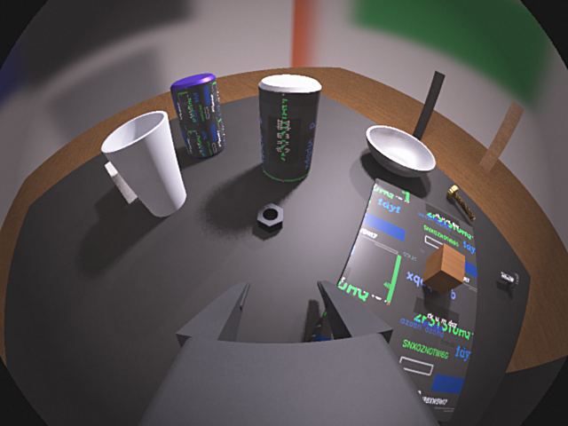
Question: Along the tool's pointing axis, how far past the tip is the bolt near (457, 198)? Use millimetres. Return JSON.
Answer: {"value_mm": 79}

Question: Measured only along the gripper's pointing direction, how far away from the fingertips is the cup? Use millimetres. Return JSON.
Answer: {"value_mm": 6}

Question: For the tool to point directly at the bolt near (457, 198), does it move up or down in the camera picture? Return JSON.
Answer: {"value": "up"}

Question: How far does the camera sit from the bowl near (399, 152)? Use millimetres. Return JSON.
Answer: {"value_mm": 306}

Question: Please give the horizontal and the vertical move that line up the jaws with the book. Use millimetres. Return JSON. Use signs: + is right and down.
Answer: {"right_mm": 113, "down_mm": 19}

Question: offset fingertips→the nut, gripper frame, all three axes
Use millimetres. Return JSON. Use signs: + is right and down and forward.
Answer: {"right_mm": -16, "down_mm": -51, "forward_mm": 63}

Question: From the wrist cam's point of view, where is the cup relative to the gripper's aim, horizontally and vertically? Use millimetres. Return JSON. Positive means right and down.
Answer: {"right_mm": -125, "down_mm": -106}

